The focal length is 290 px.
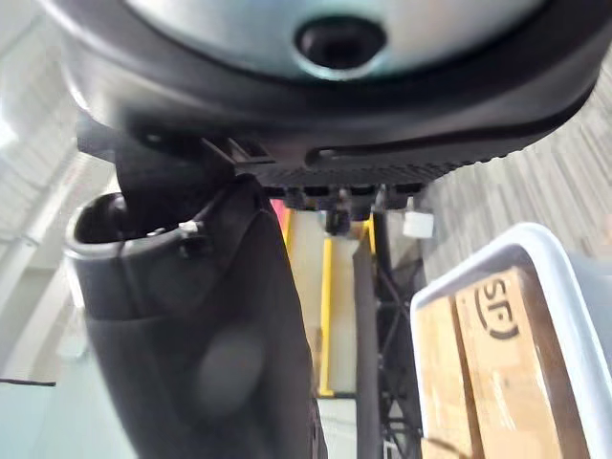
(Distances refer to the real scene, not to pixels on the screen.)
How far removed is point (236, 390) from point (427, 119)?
63mm

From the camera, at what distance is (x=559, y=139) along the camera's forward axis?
0.842m

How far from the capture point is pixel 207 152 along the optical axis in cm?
5.5

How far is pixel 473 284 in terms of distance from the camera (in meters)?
0.377

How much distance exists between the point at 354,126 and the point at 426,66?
0.52 inches

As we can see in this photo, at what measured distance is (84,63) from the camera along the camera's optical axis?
0.042 metres

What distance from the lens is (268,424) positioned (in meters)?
0.066

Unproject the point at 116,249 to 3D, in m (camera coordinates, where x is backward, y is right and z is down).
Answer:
(-0.048, -0.033, 0.003)

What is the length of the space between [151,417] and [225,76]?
6.1 centimetres

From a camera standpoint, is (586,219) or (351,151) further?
(586,219)

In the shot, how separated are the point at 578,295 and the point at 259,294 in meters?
0.337

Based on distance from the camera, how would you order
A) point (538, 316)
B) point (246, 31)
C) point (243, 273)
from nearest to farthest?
point (246, 31)
point (243, 273)
point (538, 316)

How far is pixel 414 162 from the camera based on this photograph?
0.060 meters

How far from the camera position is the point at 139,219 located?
0.056 metres

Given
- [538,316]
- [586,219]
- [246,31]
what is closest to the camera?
[246,31]

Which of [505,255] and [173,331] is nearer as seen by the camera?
[173,331]

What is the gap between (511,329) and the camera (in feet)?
1.030

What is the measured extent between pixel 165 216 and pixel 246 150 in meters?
0.020

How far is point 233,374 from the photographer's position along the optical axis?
6.0 cm

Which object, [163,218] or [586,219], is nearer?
[163,218]

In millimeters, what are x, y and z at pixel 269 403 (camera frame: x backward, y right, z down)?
(-65, -10, 38)

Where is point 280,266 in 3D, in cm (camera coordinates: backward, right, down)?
(-6.9, -0.8, 0.8)

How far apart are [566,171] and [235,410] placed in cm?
108.4
